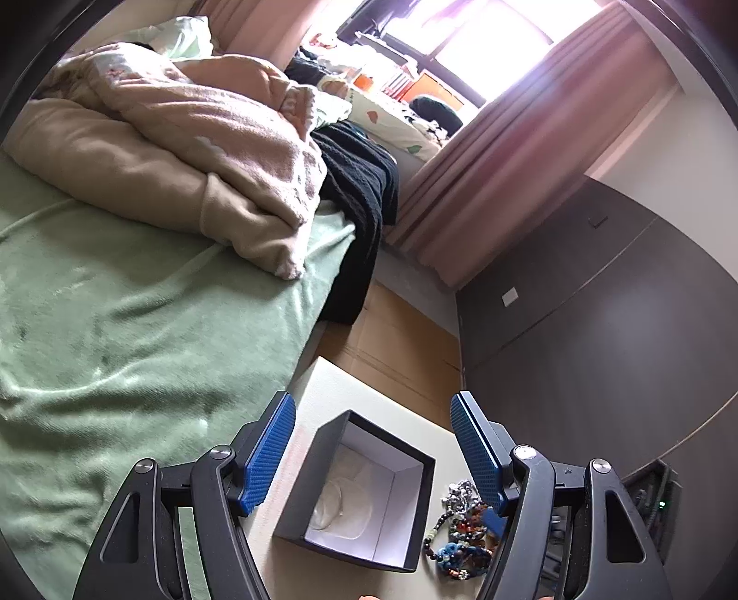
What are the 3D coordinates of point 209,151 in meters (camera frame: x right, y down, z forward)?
(-0.198, -0.207, 0.260)

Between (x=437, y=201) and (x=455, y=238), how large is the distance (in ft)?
0.830

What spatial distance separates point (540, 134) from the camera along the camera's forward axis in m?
1.021

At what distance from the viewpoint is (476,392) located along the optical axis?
115.0 cm

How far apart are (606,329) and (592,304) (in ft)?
0.444

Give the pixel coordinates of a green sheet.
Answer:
[116, 323]

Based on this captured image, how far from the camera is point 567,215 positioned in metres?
1.147

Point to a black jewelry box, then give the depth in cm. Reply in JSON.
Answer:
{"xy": [355, 494], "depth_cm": 23.2}

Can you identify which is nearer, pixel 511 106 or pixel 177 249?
pixel 177 249

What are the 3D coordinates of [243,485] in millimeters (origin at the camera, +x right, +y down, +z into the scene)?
(-36, 47, 65)

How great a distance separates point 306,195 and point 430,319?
1.115 metres

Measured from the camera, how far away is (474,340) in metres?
1.370

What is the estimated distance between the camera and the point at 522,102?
3.023 feet

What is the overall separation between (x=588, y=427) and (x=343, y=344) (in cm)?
85.7

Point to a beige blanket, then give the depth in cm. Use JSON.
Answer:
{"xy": [185, 153], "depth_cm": 24.8}

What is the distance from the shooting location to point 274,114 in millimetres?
354

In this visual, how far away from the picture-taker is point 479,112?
1019mm

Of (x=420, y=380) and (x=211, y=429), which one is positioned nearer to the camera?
(x=211, y=429)

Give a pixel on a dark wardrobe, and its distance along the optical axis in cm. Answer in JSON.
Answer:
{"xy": [600, 323], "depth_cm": 75.3}

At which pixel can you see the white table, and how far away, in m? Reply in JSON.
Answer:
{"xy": [378, 402], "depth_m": 0.324}

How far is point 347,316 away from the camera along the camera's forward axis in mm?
975

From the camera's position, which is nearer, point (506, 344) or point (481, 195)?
point (506, 344)
